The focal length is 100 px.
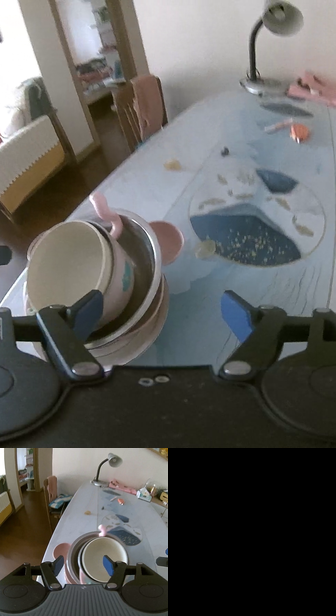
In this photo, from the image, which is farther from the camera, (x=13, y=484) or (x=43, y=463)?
(x=43, y=463)

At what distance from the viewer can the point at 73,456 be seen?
974mm

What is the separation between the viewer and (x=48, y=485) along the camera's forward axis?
3.482 feet

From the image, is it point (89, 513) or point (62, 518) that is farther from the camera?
point (89, 513)

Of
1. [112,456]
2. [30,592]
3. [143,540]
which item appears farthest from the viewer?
[112,456]

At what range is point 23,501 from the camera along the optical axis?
1973 millimetres

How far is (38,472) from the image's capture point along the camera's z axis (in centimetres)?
221.9

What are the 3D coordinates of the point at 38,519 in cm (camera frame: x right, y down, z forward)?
(-83.1, -23.9, 164.5)

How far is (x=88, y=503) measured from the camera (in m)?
0.656

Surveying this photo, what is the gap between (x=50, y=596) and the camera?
0.150 ft

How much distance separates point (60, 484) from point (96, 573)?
138.9 centimetres

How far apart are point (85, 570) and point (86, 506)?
48.6 cm

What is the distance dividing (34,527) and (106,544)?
152.8cm

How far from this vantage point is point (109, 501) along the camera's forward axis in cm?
72.1

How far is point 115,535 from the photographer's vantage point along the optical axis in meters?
0.461

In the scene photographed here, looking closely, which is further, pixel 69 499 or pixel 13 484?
pixel 13 484

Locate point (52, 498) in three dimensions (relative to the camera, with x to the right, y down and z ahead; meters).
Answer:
(-0.409, -0.429, 1.156)

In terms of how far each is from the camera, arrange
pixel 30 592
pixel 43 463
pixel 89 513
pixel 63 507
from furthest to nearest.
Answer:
1. pixel 43 463
2. pixel 63 507
3. pixel 89 513
4. pixel 30 592

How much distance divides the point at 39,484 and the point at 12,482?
1212 millimetres

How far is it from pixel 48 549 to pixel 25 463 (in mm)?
3636

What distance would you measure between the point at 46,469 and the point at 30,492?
89.2 centimetres

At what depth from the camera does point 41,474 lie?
2.296 metres

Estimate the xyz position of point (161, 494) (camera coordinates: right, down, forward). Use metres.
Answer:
(1.080, -0.535, 0.954)
